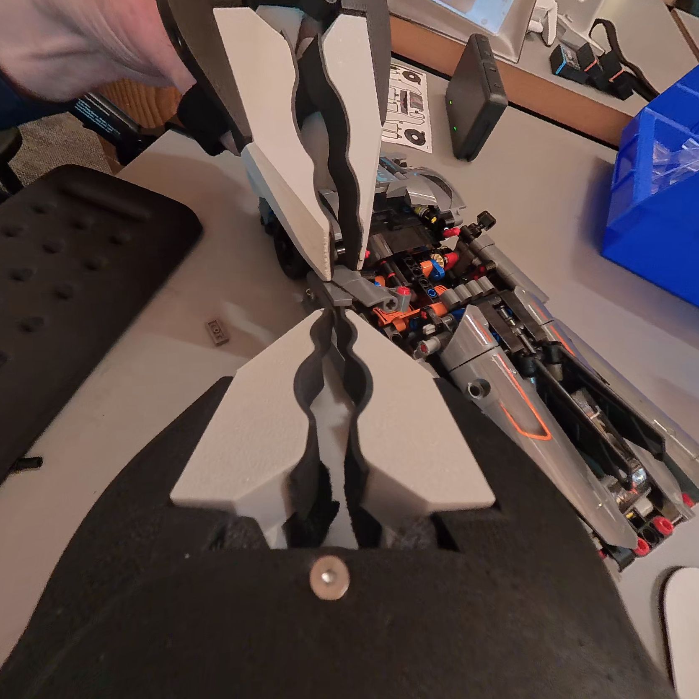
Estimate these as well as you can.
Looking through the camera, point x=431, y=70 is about 43.0 cm away.
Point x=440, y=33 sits 39.2 cm from the camera.
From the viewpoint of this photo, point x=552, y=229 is 32.7 cm away.
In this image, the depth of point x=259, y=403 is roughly 8.4 cm.
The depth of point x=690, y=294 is 31.4 cm.
